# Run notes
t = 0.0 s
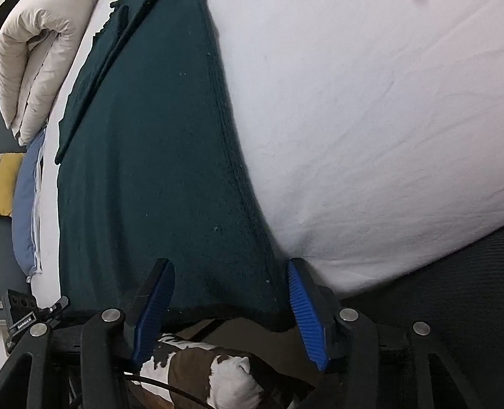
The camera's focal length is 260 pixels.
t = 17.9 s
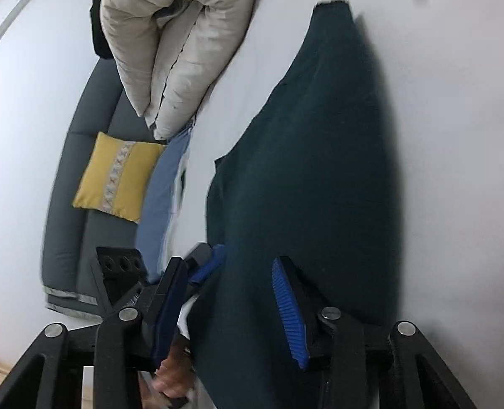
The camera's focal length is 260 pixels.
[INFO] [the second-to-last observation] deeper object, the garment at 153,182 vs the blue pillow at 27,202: the blue pillow
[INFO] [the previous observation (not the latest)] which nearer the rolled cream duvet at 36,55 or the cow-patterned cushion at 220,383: the cow-patterned cushion
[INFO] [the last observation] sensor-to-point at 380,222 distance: 9.9 cm
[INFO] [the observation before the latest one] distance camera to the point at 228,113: 14.6 cm
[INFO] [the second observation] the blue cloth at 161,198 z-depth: 93.4 cm
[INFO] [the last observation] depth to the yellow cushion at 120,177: 116.5 cm
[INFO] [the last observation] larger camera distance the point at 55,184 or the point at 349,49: the point at 55,184
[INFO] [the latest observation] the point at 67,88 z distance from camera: 132.6 cm
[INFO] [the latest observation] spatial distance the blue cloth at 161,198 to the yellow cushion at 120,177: 40.2 cm
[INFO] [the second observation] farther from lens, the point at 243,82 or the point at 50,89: the point at 50,89
